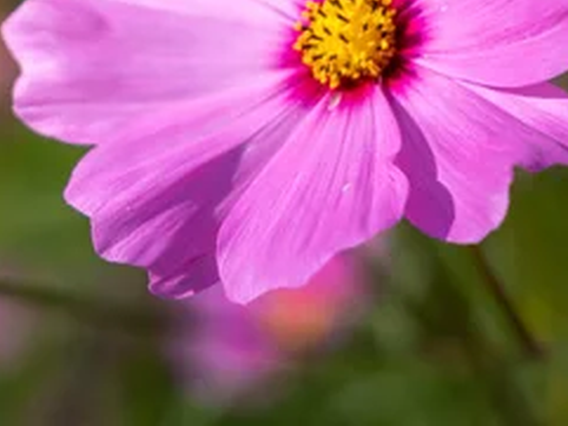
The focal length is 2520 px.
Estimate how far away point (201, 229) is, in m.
0.271
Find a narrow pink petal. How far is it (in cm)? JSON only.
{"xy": [135, 48], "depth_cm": 28.1}
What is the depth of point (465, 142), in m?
0.265
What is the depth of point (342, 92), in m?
0.279
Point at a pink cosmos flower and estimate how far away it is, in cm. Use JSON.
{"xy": [324, 15], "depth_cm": 28.5}
